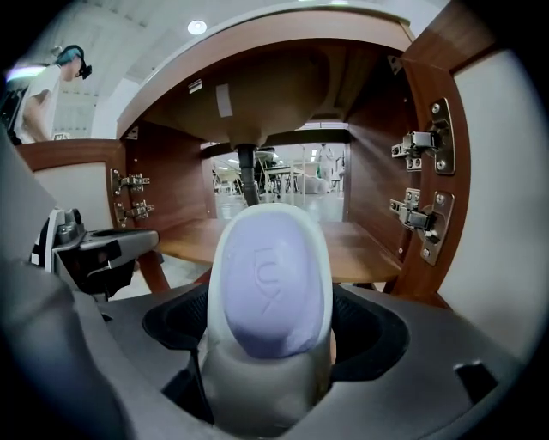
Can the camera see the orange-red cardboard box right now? no
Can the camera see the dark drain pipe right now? yes
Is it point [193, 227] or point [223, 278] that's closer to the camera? Point [223, 278] sits closer.
